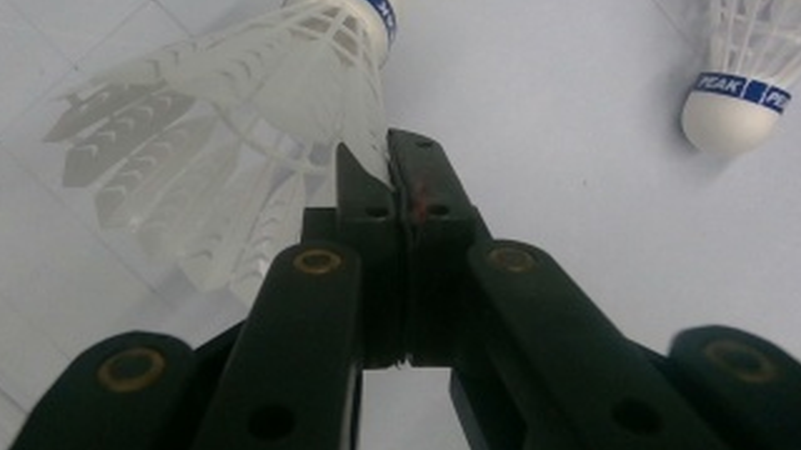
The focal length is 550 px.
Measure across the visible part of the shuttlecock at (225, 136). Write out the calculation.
True size: about 9.4 cm
Opposite edges: (119, 232), (372, 7)
Apparent size = sqrt((372 - 119)^2 + (232 - 7)^2) = 339 px
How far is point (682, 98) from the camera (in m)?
0.187
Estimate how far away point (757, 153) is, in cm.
19.2
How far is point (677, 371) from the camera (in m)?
0.063
